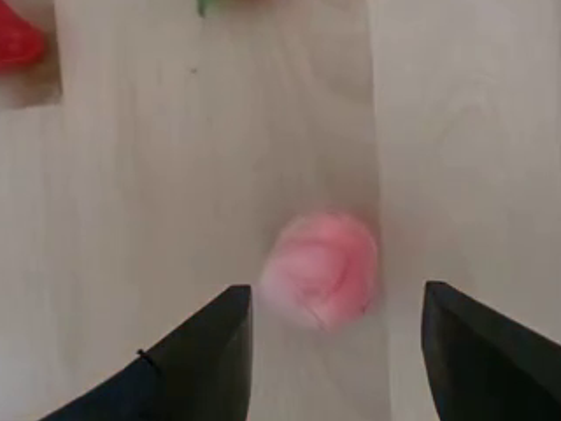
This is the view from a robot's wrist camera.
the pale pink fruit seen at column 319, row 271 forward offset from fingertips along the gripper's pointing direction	0.029 m
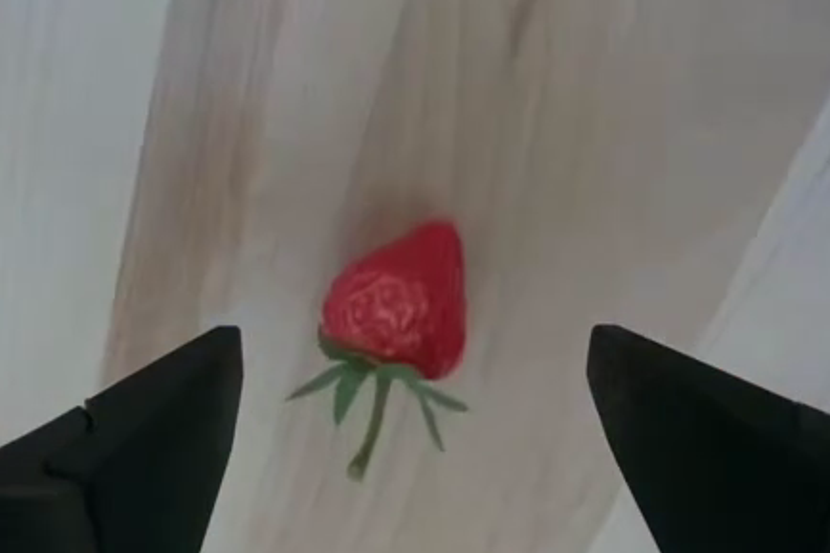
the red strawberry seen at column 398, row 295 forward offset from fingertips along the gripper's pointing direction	0.015 m
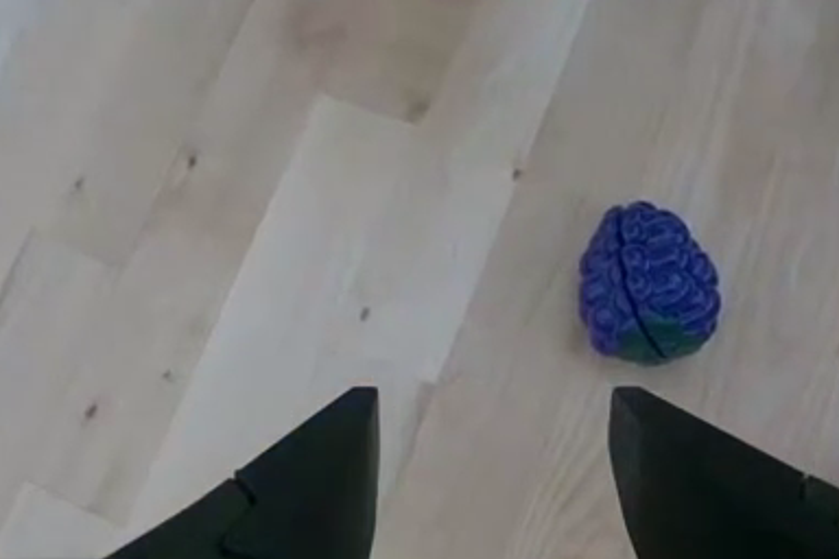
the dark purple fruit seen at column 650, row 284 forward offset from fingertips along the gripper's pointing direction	0.127 m
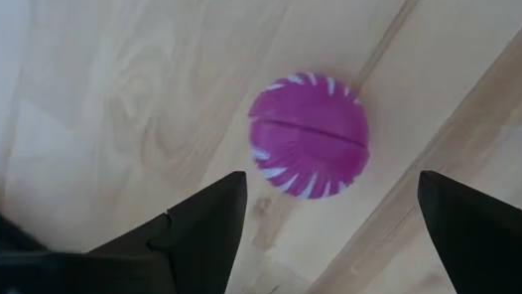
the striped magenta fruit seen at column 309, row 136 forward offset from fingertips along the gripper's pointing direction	0.023 m
